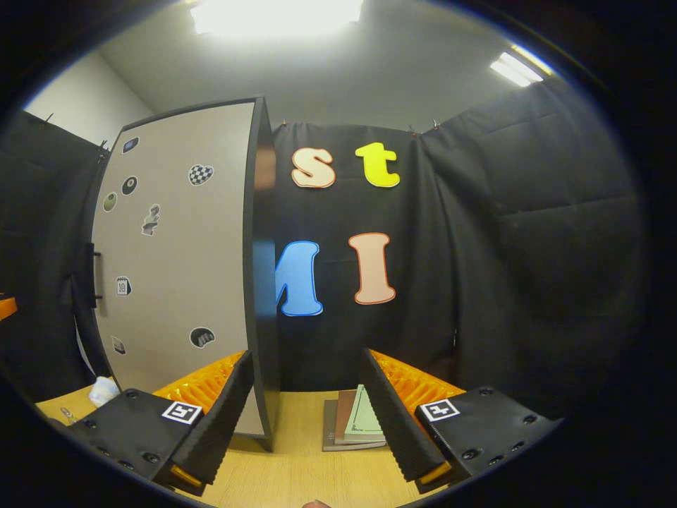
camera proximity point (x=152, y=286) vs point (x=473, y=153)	Point (x=152, y=286)
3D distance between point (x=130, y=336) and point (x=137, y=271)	6.3 in
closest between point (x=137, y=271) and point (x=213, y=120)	Point (x=137, y=271)
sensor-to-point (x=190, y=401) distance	2.4 in
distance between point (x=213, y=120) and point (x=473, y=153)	34.9 in
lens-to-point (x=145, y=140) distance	11.4 in
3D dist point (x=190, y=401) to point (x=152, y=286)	14.0 in
